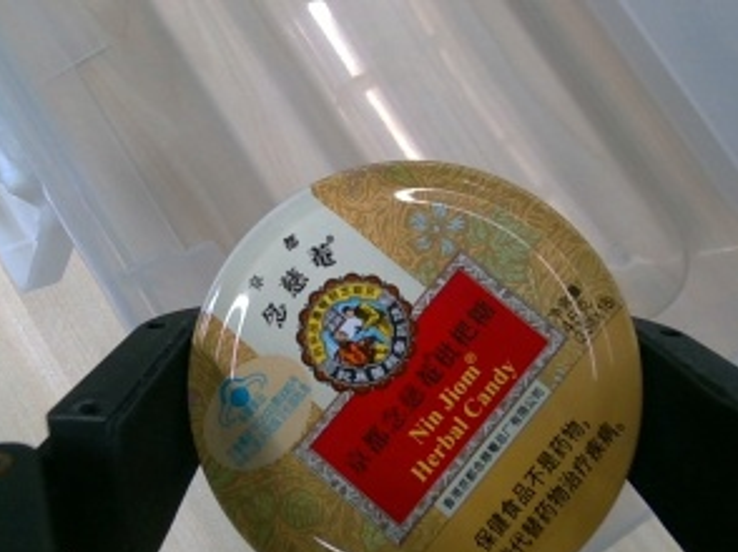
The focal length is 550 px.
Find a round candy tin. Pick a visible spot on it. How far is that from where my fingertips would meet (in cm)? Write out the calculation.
Where the fingertips would meet: pixel (391, 332), depth ≈ 11.2 cm
Round candy tin: pixel (417, 370), depth ≈ 7.2 cm
Forward = object depth - fingertip depth = 7.2 - 11.2 = -4.0 cm
Right of the fingertips ≈ 0.0 cm
Down from the fingertips ≈ 0.3 cm
Total distance = √(forward² + right² + down²) = √((-4.0)² + 0.0² + 0.3²) = 4.0 cm
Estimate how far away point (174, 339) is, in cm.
8.1
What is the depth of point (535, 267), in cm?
7.3
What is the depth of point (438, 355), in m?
0.07
